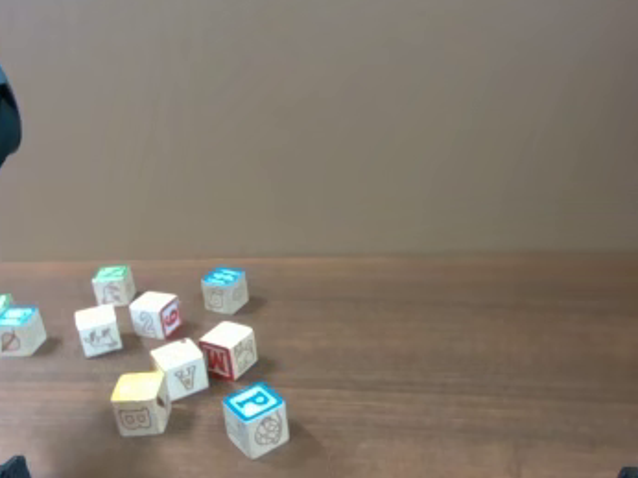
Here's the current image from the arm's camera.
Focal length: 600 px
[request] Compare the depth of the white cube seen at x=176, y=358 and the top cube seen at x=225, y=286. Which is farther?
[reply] The top cube.
